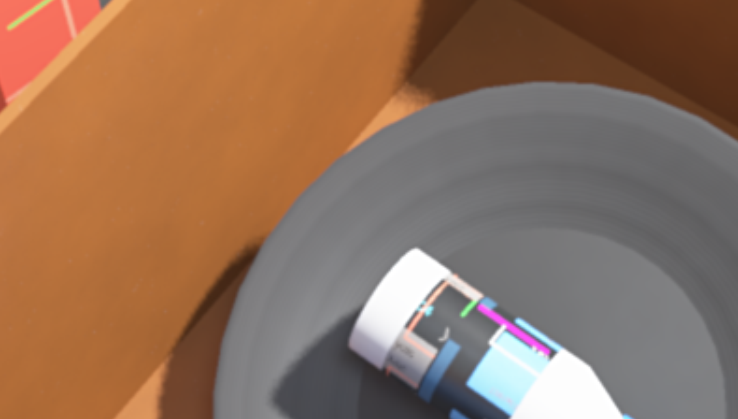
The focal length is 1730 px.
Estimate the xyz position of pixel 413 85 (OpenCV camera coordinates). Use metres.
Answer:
(0.020, -0.056, 0.778)

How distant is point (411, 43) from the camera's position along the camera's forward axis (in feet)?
2.49

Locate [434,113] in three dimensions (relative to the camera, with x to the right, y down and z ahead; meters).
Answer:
(0.025, -0.037, 0.664)

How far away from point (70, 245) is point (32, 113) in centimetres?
7.8

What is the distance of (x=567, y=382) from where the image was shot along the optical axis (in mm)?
602

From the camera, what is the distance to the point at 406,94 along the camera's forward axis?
2.544 ft

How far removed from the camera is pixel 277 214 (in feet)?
2.40

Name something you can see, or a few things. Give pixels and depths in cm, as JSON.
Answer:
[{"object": "plate", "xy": [660, 330], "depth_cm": 63.7}, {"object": "bottle", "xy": [497, 376], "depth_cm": 60.2}]

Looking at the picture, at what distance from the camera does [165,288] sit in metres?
0.67

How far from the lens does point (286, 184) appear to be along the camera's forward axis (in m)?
0.72

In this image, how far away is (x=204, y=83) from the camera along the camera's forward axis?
0.61 meters

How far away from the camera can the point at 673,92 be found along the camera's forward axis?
0.77 m
